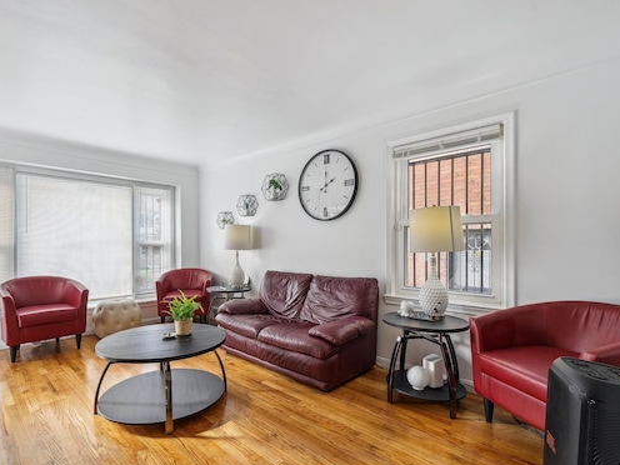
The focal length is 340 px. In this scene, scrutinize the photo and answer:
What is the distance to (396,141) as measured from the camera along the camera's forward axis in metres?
3.35

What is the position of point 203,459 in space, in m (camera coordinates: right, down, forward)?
(-0.60, 1.27, 1.78)

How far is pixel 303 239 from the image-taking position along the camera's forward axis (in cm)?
408

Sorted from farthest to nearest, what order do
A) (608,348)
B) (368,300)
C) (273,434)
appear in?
(368,300), (273,434), (608,348)

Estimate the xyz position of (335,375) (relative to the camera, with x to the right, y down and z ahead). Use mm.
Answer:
(193, 1154, 2700)

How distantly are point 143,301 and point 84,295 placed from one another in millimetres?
1171

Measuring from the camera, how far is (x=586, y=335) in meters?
2.28

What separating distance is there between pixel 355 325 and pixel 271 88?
2100 millimetres

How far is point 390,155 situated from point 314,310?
1712 millimetres

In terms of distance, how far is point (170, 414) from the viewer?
2016 mm

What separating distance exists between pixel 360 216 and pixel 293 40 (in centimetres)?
186

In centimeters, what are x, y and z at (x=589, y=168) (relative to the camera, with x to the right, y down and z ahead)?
(186, -43, 249)

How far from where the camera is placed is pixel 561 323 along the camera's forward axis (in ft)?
7.86

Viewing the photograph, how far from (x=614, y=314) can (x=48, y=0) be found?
3689 millimetres

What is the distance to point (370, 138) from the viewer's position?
355 cm

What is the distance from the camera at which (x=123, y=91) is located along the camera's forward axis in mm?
2731

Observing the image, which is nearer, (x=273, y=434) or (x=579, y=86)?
(x=273, y=434)

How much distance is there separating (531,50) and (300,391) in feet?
9.67

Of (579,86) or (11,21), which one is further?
(579,86)

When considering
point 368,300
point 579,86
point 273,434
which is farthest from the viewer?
point 368,300

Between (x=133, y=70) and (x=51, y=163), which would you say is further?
(x=51, y=163)

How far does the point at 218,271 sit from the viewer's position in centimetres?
513

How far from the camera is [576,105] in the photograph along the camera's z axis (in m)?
2.54
